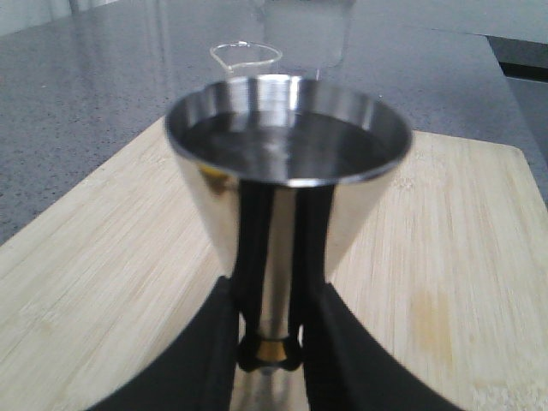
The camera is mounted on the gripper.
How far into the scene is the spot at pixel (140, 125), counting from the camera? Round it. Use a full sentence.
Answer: From where the picture was taken, the spot at pixel (140, 125) is about 37 cm away.
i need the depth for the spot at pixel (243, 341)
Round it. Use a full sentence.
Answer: Relative to the camera, the spot at pixel (243, 341) sits at a depth of 9 cm.
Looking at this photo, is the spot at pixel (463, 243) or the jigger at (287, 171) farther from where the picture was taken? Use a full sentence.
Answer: Between the jigger at (287, 171) and the spot at pixel (463, 243), the one that lies farther from the camera is the spot at pixel (463, 243).
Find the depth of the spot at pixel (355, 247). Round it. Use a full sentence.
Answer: Looking through the camera, the spot at pixel (355, 247) is about 23 cm away.
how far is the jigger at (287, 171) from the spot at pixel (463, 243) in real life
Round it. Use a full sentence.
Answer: The segment joining the spot at pixel (463, 243) and the jigger at (287, 171) has a length of 17 cm.
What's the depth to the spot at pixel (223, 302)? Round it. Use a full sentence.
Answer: The camera sees the spot at pixel (223, 302) at a depth of 10 cm.
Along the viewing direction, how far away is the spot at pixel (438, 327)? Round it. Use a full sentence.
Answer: The estimated depth of the spot at pixel (438, 327) from the camera is 19 cm.
